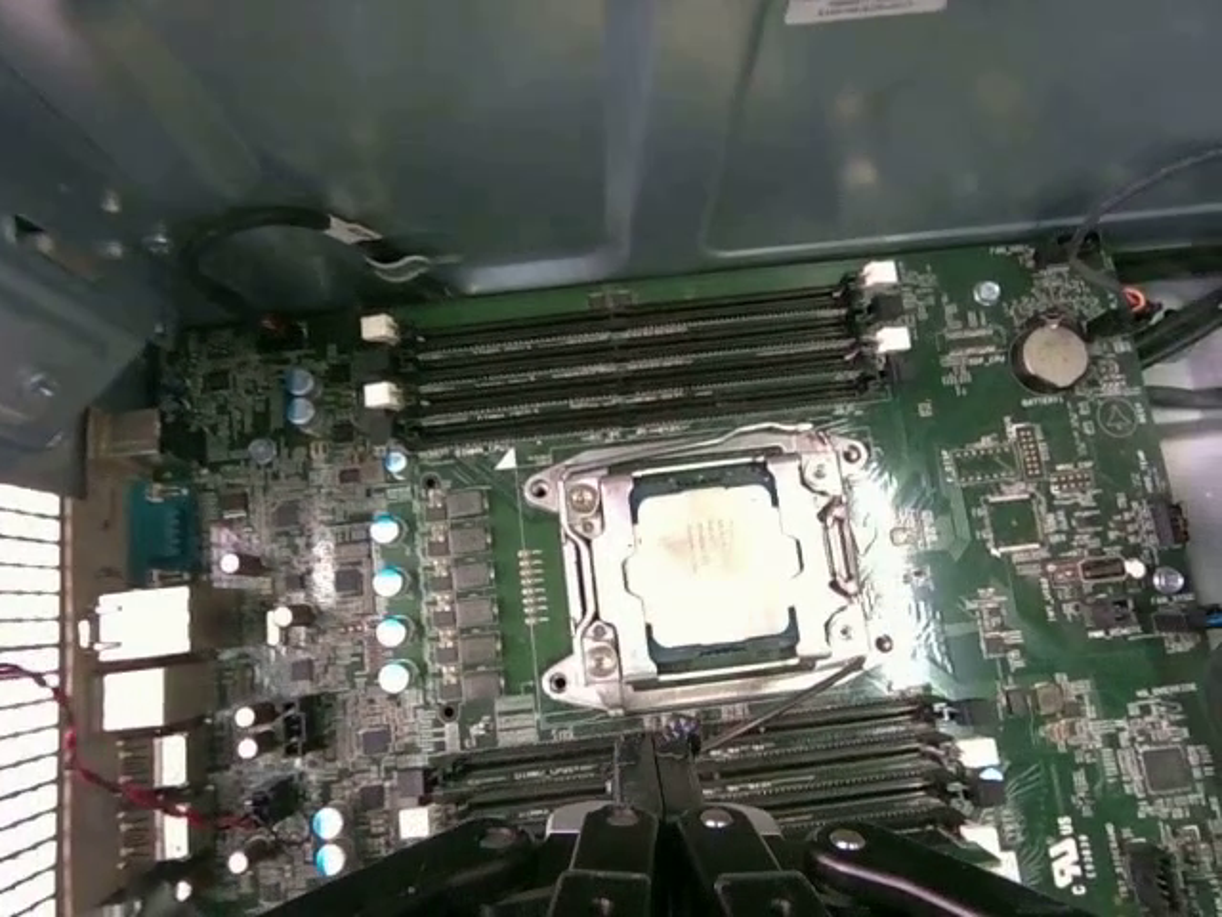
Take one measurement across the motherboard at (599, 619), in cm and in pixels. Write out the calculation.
True size ≈ 28.7 cm
Edges: (192, 652), (1186, 573)
Size in the image = sqrt((1186 - 192)^2 + (652 - 573)^2) = 997 px
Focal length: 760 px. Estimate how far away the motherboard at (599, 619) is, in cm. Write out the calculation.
Depth = focal length * true size / size in the image = 760 * 28.7 / 997 = 21.9 cm
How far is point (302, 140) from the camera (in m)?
0.16
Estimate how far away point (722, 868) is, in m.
0.10
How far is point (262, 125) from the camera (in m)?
0.15
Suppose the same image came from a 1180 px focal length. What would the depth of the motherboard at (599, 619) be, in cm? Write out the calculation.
Depth = focal length * true size / size in the image = 1180 * 28.7 / 997 = 34.0 cm
